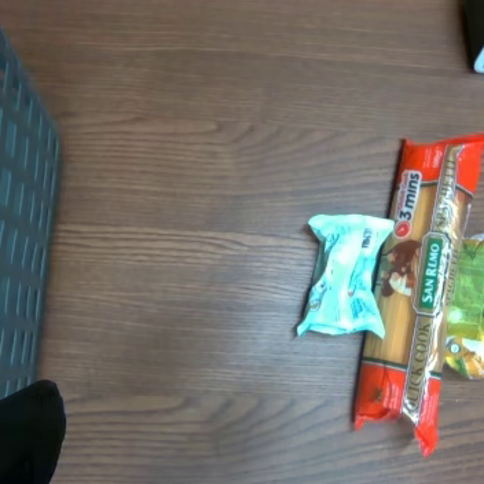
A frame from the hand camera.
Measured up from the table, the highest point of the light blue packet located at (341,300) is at 3.6 cm.
